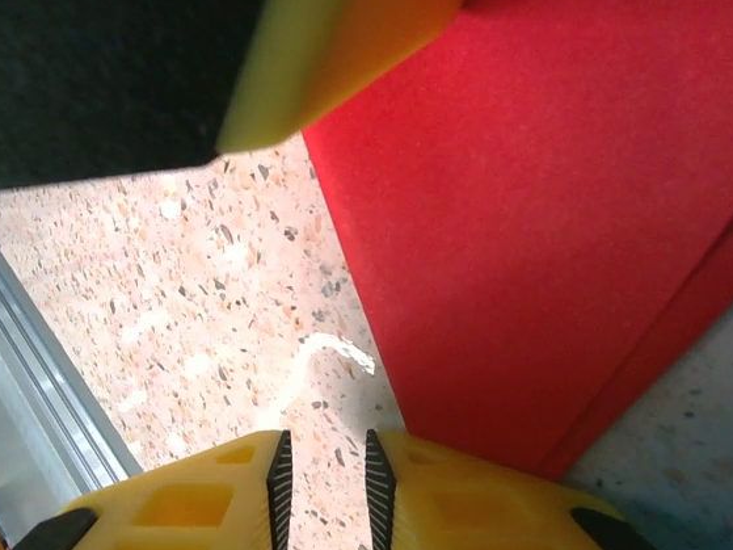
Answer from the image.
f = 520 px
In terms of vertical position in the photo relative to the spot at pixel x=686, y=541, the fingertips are further up.
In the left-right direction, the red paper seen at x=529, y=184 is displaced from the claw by 2.4 cm right.
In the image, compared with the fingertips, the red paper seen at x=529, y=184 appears higher.
